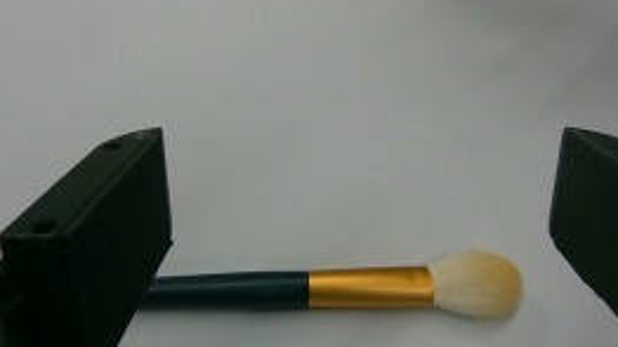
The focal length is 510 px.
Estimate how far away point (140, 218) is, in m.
0.08
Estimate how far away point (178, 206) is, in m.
0.21
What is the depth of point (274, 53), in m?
0.29
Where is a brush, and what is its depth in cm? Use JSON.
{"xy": [468, 284], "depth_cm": 18.7}
